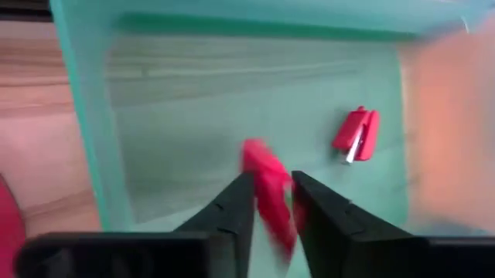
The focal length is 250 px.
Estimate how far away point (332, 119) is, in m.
0.189
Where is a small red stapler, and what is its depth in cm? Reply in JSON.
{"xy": [354, 141], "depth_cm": 17.6}
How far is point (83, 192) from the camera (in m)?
0.112
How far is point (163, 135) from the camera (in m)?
0.129
